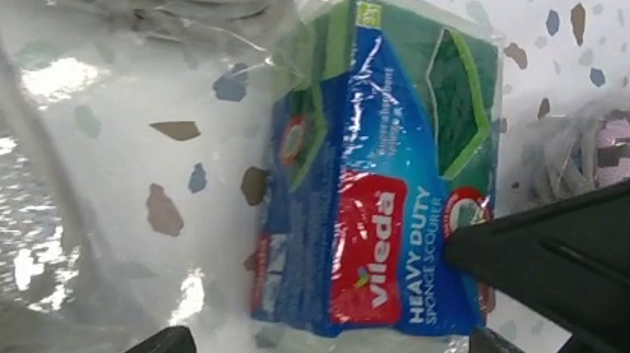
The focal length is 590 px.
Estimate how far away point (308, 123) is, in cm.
21.5
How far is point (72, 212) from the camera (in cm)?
15.4
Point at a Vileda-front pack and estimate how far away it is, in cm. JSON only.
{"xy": [384, 137], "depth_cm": 20.2}
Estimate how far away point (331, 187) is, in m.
0.195
